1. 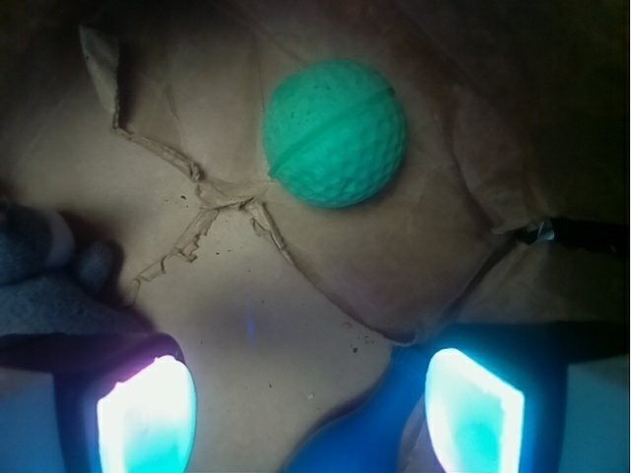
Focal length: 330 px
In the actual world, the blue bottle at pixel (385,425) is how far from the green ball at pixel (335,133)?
About 0.089 m.
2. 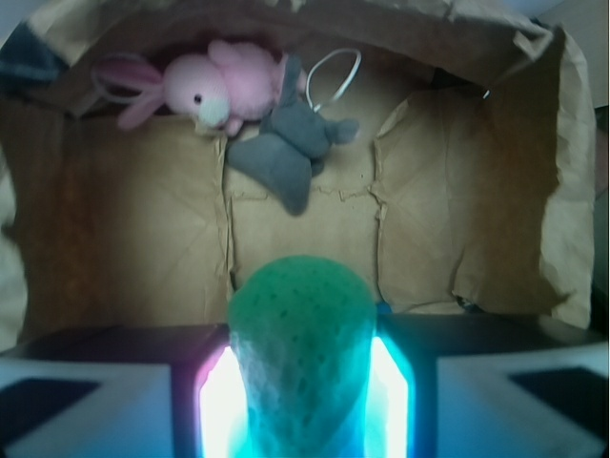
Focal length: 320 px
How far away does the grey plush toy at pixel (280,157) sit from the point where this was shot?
About 0.183 m.
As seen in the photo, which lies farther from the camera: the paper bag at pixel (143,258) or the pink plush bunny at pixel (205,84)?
The paper bag.
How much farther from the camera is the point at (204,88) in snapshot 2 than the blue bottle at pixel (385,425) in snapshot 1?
0.062 m.
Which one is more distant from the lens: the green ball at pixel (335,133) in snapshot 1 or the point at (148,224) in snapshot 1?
The point at (148,224) in snapshot 1.
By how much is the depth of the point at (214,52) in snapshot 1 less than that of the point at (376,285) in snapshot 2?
0.122 m.
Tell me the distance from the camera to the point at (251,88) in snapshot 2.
About 0.172 m.
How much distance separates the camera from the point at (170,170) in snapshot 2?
About 0.201 m.
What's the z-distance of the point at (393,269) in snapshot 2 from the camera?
About 0.225 m.
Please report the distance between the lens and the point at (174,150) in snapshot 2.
About 0.197 m.
